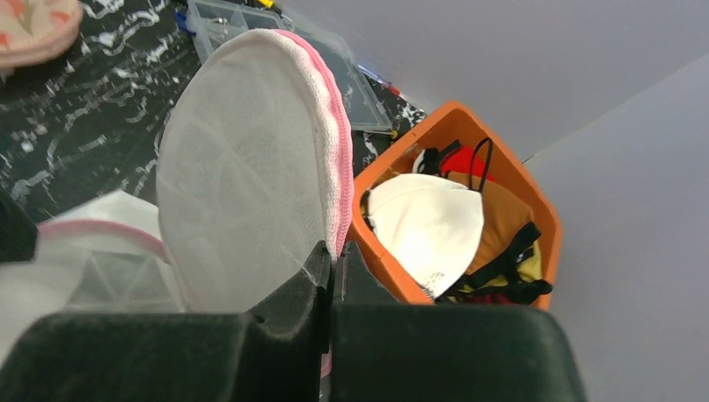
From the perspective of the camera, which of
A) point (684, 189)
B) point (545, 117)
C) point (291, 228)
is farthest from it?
point (545, 117)

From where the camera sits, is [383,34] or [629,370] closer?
[629,370]

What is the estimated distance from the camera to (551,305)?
0.636 meters

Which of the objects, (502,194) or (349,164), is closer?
(349,164)

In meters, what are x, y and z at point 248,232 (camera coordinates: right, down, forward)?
(-0.049, 0.014, 0.173)

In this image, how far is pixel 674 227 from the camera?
1.749 ft

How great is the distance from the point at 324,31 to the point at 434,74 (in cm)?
21.8

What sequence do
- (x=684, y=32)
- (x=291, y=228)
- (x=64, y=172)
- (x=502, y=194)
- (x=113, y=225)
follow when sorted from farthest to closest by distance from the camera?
1. (x=684, y=32)
2. (x=502, y=194)
3. (x=64, y=172)
4. (x=113, y=225)
5. (x=291, y=228)

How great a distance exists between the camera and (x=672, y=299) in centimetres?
49.6

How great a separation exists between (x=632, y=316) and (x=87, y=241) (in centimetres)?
66.0

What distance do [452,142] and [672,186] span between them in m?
0.332

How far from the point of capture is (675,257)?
0.516m

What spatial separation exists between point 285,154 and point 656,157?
680 mm

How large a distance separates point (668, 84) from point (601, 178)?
188 mm

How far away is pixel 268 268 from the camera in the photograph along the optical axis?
0.544 ft

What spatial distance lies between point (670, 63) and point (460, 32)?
1.165ft

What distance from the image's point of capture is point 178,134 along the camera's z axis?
0.647ft

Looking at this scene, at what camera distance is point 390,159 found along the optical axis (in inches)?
17.24

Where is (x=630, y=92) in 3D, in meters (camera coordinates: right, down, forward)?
(0.502, -0.197, 0.682)

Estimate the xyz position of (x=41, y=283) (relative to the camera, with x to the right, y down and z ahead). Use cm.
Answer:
(-23.0, 6.0, 27.6)

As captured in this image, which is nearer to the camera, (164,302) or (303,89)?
(303,89)

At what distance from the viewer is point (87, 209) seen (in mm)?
310

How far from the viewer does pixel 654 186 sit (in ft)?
1.909
